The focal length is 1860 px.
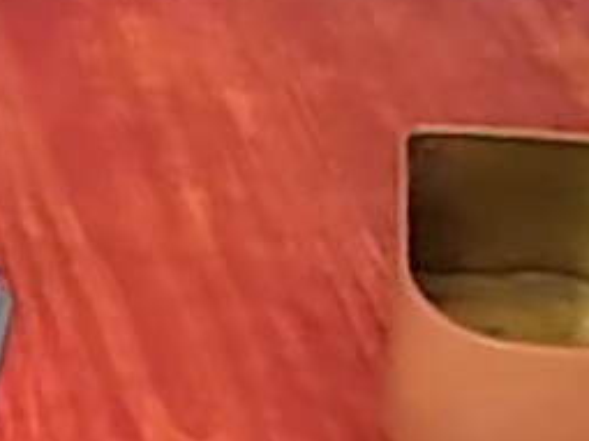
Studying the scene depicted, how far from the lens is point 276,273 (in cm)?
62.0

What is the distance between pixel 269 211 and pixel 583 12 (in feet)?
0.558

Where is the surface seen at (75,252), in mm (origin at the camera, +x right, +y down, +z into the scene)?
(-73, 11, 621)

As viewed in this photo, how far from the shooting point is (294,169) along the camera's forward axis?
0.658 metres

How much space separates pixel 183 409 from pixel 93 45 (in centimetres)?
19.0

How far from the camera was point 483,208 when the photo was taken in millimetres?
587

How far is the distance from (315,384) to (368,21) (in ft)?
0.652

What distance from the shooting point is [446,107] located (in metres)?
0.689

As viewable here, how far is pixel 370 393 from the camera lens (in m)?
0.576

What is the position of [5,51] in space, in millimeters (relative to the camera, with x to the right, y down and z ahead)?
(-109, -64, 704)

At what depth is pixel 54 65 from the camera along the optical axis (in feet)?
2.291

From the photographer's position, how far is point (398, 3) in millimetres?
741

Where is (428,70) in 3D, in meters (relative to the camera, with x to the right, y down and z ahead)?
(0.050, -0.056, 0.705)

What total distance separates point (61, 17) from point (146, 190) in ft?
0.356

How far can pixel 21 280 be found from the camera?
2.001 ft

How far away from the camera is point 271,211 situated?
2.103ft
